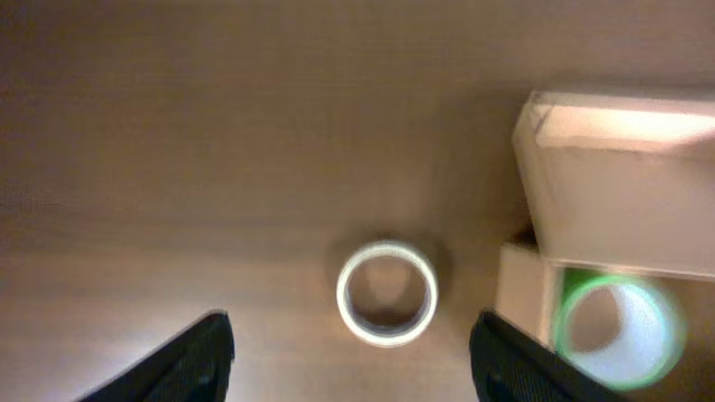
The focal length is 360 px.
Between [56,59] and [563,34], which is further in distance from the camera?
[56,59]

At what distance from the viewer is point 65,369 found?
1.262 feet

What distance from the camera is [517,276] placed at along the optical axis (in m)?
0.306

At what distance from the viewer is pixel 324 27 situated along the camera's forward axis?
36.5 cm

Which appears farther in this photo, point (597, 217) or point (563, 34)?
point (563, 34)

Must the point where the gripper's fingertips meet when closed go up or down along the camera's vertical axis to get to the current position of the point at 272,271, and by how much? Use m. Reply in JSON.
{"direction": "down", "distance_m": 0.037}

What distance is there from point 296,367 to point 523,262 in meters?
0.240

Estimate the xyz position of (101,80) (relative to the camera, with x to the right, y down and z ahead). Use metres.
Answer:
(-0.278, -0.130, 0.386)

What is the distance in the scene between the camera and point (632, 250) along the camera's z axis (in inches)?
9.77

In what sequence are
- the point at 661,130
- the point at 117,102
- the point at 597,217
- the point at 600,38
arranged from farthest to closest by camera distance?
the point at 117,102 > the point at 600,38 > the point at 661,130 > the point at 597,217

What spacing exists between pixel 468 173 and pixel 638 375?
21.5 cm

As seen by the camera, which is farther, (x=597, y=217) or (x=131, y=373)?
(x=597, y=217)

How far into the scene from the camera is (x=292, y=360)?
14.35 inches

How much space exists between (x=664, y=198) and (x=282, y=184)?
1.081 feet

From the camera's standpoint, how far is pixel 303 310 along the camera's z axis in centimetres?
36.4

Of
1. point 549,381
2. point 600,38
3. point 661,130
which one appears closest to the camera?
point 549,381

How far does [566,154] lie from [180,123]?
37.7cm

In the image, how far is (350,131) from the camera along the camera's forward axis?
362mm

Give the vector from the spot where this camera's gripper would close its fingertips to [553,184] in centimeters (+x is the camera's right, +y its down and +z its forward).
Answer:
(15.8, -4.8, 19.6)

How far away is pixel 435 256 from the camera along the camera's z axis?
353 millimetres

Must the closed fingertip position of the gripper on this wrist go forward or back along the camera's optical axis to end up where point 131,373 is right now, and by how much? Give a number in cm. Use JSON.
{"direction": "back", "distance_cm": 3.3}

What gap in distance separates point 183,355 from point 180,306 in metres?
0.352

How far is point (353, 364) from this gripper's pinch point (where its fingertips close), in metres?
0.293

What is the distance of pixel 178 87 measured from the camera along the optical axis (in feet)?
1.242

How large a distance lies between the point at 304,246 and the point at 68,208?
10.33 inches

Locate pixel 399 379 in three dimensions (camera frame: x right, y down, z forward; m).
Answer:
(0.040, 0.174, 0.355)

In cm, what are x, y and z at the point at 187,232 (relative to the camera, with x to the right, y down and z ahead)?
(-17.9, 3.2, 37.5)
